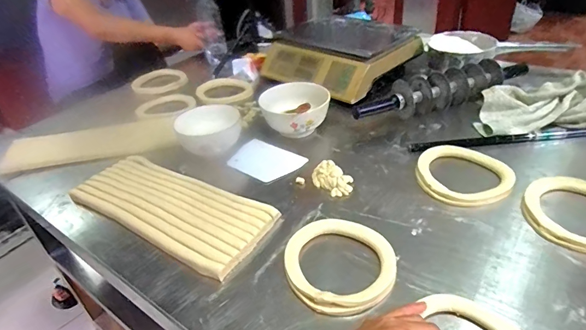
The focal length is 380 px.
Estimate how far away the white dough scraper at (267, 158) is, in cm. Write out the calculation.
Endpoints: (227, 164), (308, 160)
True size ≈ 16.1 cm
Apparent size = √((308 - 227)² + (164 - 160)²) = 81 px
Depth = focal length · true size / apparent size = 380 · 16.1 / 81 = 75.5 cm
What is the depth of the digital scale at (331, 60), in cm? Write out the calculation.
Endpoints: (274, 36), (416, 56)
True size ≈ 39.7 cm
Apparent size = √((416 - 274)² + (56 - 36)²) = 143 px
Depth = focal length · true size / apparent size = 380 · 39.7 / 143 = 105.5 cm
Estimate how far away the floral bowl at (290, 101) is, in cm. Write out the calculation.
Endpoints: (257, 102), (330, 102)
True size ≈ 15.6 cm
Apparent size = 330 - 257 = 73 px
Depth = focal length · true size / apparent size = 380 · 15.6 / 73 = 81.2 cm
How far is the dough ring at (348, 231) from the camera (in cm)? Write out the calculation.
Endpoints: (284, 267), (396, 267)
True size ≈ 15.4 cm
Apparent size = 396 - 284 = 112 px
Depth = focal length · true size / apparent size = 380 · 15.4 / 112 = 52.2 cm
